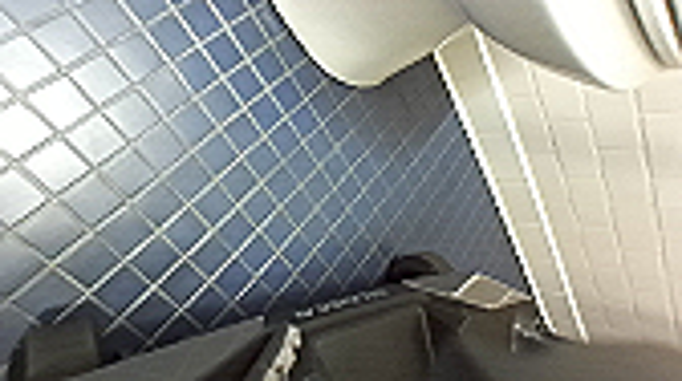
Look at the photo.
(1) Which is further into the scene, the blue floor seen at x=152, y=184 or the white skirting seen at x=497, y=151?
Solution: The white skirting.
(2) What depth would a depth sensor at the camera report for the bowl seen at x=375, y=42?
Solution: 550 mm.
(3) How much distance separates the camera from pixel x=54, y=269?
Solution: 424 mm.
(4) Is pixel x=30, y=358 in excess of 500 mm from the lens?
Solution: No.
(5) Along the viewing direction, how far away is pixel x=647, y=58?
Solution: 360 mm.
